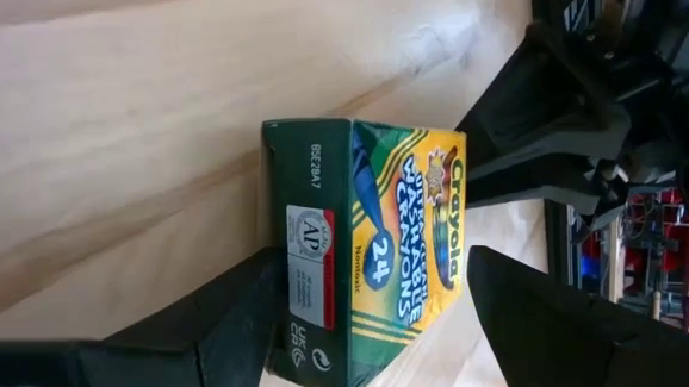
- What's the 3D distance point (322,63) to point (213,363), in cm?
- 10.1 centimeters
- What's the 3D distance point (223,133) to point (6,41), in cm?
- 4.7 centimeters
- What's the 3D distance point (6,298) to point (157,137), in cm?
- 4.3 centimeters
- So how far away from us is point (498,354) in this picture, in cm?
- 9.1 centimeters
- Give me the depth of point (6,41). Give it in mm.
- 68 millimeters
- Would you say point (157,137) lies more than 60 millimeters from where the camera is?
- yes
